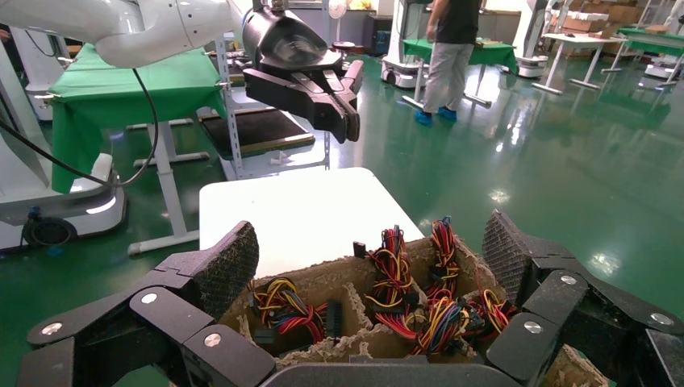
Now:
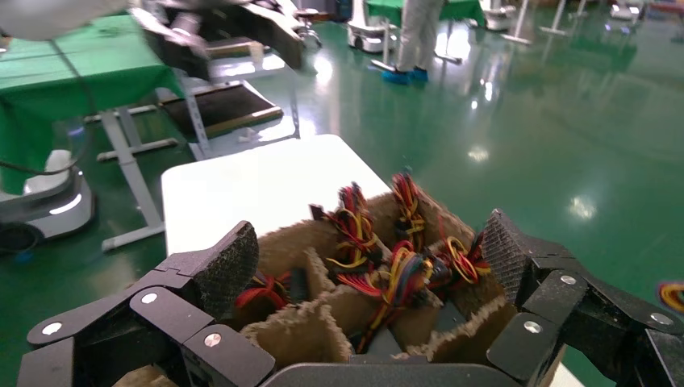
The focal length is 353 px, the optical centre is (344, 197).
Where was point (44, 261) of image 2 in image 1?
[73, 258]
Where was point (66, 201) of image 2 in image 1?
[102, 203]
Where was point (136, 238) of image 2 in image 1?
[161, 245]
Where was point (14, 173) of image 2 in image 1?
[65, 173]
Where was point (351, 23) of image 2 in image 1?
[385, 59]
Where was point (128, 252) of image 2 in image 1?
[152, 258]
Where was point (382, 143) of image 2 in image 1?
[406, 177]
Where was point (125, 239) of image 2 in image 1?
[151, 245]
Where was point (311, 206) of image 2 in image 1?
[354, 244]
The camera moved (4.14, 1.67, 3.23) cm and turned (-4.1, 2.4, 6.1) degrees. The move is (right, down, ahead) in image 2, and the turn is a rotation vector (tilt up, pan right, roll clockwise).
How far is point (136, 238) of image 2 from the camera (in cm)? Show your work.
Same point in image 1: (161, 245)
Lens distortion: small
With the camera's turn undone = (161, 245) rotated by (4.1, -2.4, -6.1) degrees = (149, 240)
Parallax in x = 149 - 136 = 13 px
Pixels from centre = 149 - 344 = -195 px
Depth = (focal length * move right - pixels from centre * move ahead) / parallax = (353 * 4.14 - (-195) * 3.23) / 13 = (1461.42 - (-629.85)) / 13 = 2091.27 / 13 = 160.9 cm
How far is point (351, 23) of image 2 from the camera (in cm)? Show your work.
Same point in image 1: (385, 59)
Lens distortion: small
With the camera's turn undone = (385, 59) rotated by (4.1, -2.4, -6.1) degrees = (354, 27)
Parallax in y = 27 - 23 = 4 px, too small to triangulate
Depth: about 412.0 cm
